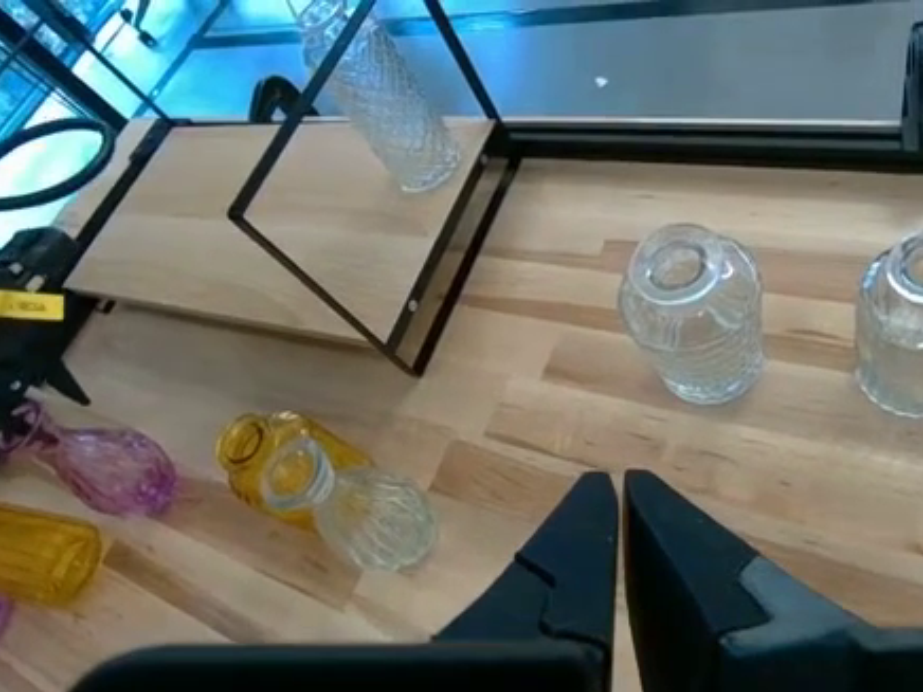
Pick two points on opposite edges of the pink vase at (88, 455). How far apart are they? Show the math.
Physical span ≈ 4.6 cm
Endpoints: (78, 493), (97, 428)
Apparent span = √((97 − 78)² + (493 − 428)²) = 68 px
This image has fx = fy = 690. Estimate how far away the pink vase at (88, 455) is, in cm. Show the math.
Depth = focal length × physical span ÷ apparent span = 690 × 4.6 ÷ 68 = 46.7 cm
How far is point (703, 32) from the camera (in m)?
1.82
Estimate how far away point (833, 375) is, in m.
0.38
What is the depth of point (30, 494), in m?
0.58
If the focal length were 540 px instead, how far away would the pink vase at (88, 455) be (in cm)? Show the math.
Depth = focal length × physical span ÷ apparent span = 540 × 4.6 ÷ 68 = 36.5 cm
